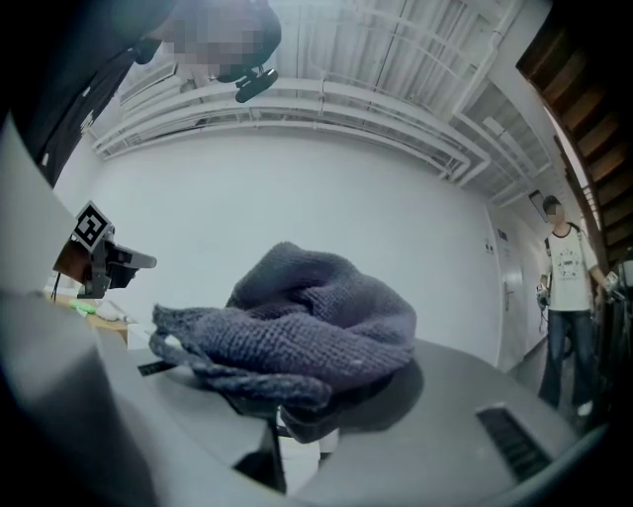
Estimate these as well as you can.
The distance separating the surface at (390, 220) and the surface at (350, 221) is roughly 12in.
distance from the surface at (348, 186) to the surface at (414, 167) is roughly 34in
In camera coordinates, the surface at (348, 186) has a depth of 42in.
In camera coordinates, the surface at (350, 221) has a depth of 39in.
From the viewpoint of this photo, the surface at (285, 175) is 42in away.
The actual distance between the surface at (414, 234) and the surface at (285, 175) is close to 42in.
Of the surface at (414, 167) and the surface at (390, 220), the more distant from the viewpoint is the surface at (414, 167).
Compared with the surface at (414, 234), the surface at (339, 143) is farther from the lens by 9in.
